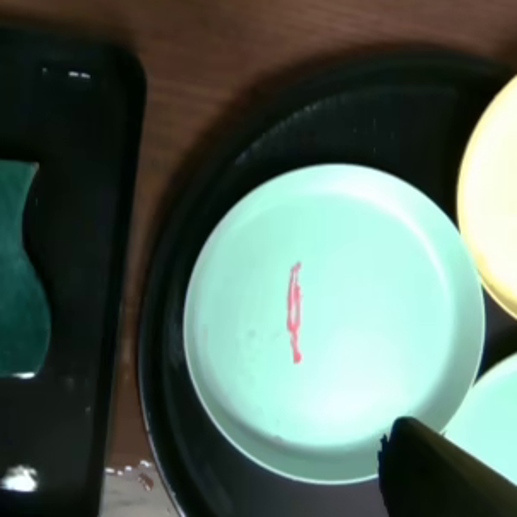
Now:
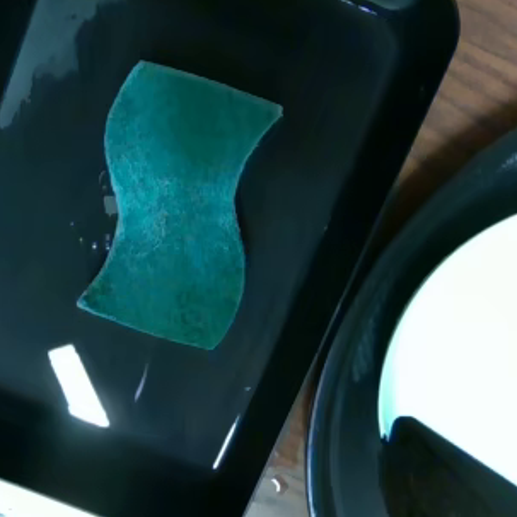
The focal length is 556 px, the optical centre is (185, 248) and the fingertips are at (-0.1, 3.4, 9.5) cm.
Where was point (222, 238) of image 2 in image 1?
[19, 280]
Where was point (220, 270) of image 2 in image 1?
[23, 306]
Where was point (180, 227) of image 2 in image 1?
out of view
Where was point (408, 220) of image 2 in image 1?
[167, 227]
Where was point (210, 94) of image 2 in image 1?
out of view
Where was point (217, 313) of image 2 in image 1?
[31, 342]
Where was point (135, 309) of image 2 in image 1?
out of view
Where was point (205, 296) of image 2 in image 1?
[15, 331]
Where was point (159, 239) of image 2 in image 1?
out of view
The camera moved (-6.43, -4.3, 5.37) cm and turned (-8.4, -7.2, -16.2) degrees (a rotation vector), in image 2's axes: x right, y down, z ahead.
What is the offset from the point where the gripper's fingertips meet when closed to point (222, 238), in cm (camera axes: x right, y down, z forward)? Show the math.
Same point in image 1: (19, 280)
Lens distortion: small
Corrected for the turn = (19, 280) rotated by (8.4, 7.2, 16.2) degrees = (100, 163)
Shift in x = 100 - 222 = -122 px
Pixels from centre = 100 - 185 = -85 px
Depth = (focal length * move right - pixels from centre * move ahead) / shift = (556 * (-6.43) - (-85) * 5.37) / (-122) = (-3575.08 - (-456.45)) / (-122) = -3118.63 / (-122) = 25.6 cm
Right of the camera = (x - centre x) * depth / focal length = (222 - 185) * 25.6 / 556 = 1.7 cm
Down from the camera = (y - centre y) * depth / focal length = (238 - 248) * 25.6 / 556 = -0.5 cm
From the fingertips = (right, down, depth) - fingertips = (1.7, -0.5, 25.6) - (-0.1, 3.4, 9.5) = (1.8, -3.9, 16.1) cm
Is that point where the fingertips would close? no
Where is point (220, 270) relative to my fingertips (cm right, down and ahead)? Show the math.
Same point in image 1: (23, 306)
Lens distortion: small
Corrected for the turn = (23, 306) rotated by (8.4, 7.2, 16.2) degrees = (98, 188)
Shift in x = 98 - 220 = -122 px
Pixels from centre = 98 - 185 = -87 px
Depth = (focal length * move right - pixels from centre * move ahead) / shift = (556 * (-6.43) - (-87) * 5.37) / (-122) = (-3575.08 - (-467.19)) / (-122) = -3107.89 / (-122) = 25.5 cm
Right of the camera = (x - centre x) * depth / focal length = (220 - 185) * 25.5 / 556 = 1.6 cm
Down from the camera = (y - centre y) * depth / focal length = (270 - 248) * 25.5 / 556 = 1.0 cm
From the fingertips = (right, down, depth) - fingertips = (1.6, 1.0, 25.5) - (-0.1, 3.4, 9.5) = (1.7, -2.4, 16.0) cm
Is that point where the fingertips would close? no
